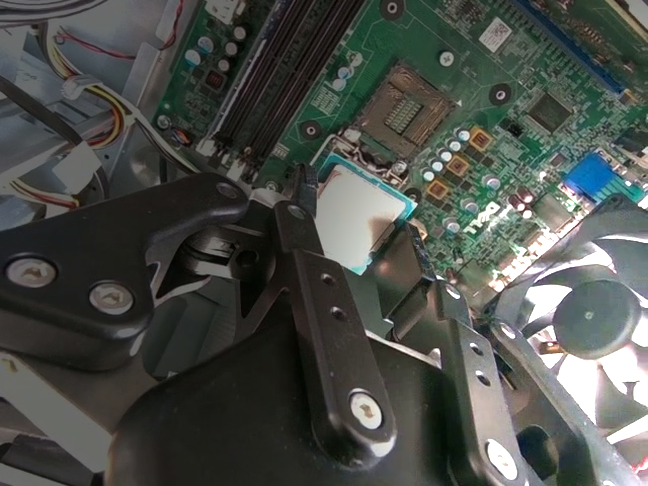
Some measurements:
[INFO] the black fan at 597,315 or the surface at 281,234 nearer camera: The surface at 281,234
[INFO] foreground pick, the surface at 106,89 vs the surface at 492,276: The surface at 106,89
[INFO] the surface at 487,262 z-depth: 27.4 cm
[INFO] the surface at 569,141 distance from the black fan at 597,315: 11.1 cm
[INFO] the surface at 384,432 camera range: 6.2 cm
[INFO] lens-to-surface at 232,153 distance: 23.1 cm
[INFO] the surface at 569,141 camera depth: 22.9 cm
